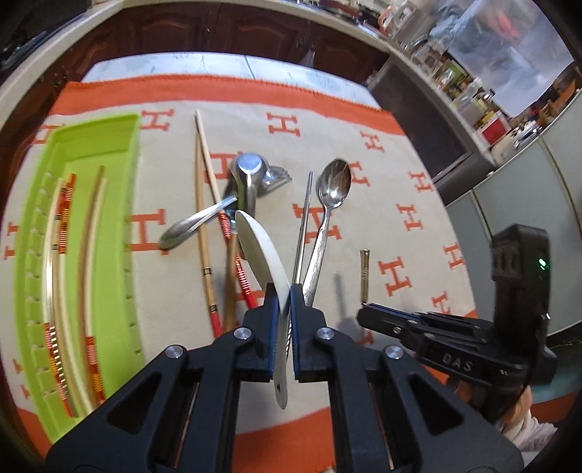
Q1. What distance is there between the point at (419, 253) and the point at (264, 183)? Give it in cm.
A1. 24

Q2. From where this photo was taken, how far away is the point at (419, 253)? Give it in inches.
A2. 11

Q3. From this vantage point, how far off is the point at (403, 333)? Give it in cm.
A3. 13

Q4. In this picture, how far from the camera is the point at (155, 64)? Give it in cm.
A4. 28

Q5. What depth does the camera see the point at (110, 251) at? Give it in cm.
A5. 15

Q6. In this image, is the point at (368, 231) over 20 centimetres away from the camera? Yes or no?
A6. Yes

